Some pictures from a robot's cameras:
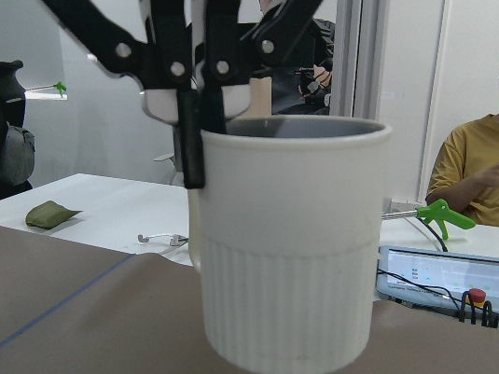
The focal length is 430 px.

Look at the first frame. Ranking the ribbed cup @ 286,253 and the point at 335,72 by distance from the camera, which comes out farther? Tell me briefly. Farther: the point at 335,72
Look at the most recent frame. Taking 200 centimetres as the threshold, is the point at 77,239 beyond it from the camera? No
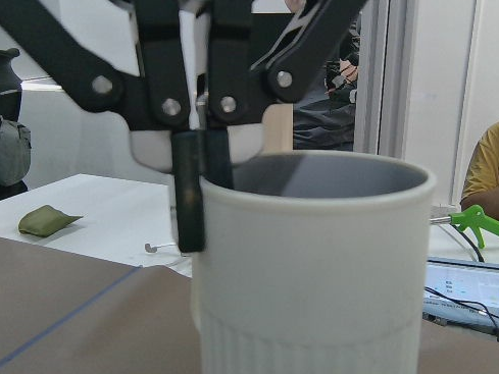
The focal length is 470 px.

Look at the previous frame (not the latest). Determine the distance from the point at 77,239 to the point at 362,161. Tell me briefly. 110.4 centimetres
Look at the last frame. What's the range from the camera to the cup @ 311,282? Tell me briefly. Looks like 12.8 centimetres.
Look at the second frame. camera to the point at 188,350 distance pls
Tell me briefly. 60.9 centimetres or so.
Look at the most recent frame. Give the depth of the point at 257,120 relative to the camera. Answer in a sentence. Its depth is about 15.4 centimetres.
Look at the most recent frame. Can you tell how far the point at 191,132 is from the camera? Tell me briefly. Maybe 14.6 centimetres.
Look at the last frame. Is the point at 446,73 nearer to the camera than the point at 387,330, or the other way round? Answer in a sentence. The point at 387,330 is the nearer one.
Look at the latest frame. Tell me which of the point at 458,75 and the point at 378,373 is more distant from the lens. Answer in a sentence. The farther one is the point at 458,75.
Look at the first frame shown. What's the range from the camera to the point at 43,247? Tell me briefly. Estimated at 85.0 centimetres.
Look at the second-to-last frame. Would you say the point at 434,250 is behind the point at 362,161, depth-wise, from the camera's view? Yes
